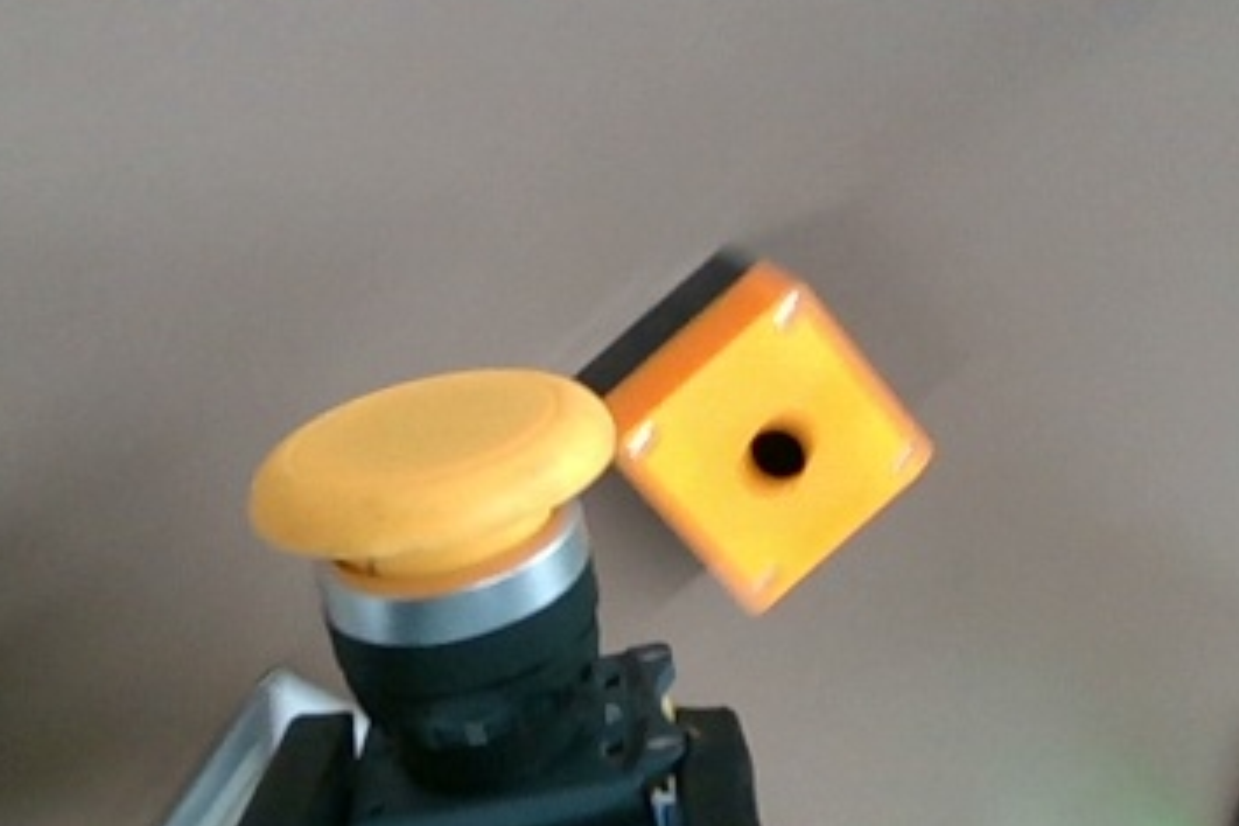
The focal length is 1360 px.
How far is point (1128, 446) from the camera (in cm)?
52.2
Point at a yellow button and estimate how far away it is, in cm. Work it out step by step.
Location: (435, 495)
Edges: (257, 476), (600, 476)
Span in the image = 600 - 257 = 343 px
Physical span ≈ 3.7 cm
Depth = focal length × physical span / span in the image = 1360 × 3.7 / 343 = 14.7 cm
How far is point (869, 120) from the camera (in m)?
0.464
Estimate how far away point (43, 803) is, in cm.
45.3
